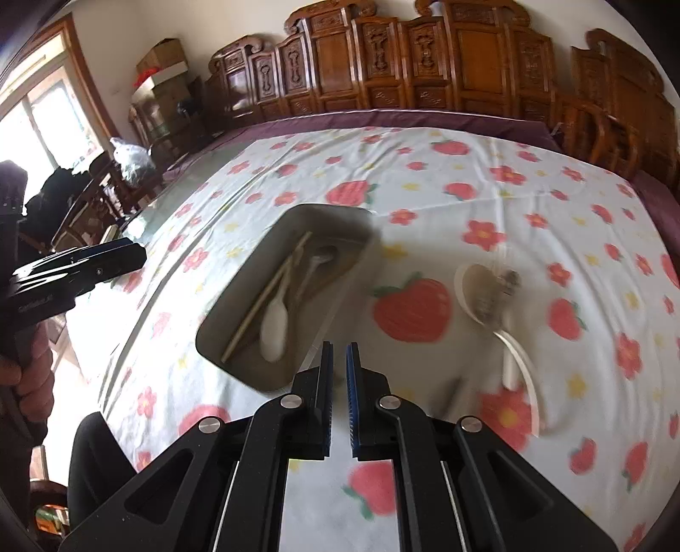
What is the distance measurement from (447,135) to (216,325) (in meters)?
0.57

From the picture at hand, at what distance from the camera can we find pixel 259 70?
111.0 centimetres

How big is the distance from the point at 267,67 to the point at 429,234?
153.5 cm

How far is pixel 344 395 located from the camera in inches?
8.30

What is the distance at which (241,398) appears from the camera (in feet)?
0.74

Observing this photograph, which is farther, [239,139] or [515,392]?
[239,139]

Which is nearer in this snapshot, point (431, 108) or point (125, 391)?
point (125, 391)

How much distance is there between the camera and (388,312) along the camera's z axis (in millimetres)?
252

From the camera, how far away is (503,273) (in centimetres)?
24.4

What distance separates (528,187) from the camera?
1.049ft

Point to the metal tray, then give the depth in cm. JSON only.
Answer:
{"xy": [340, 314], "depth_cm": 21.1}

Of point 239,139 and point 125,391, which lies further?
point 239,139

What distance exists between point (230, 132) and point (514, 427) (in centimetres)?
186.2

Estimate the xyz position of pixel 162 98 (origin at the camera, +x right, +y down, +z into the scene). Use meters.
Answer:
(-1.218, -1.298, 1.136)

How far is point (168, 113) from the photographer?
122.6 cm

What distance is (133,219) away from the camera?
2.133ft

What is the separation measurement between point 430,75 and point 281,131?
0.74m

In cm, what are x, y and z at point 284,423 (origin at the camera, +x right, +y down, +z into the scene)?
(-1.6, 4.1, 7.1)
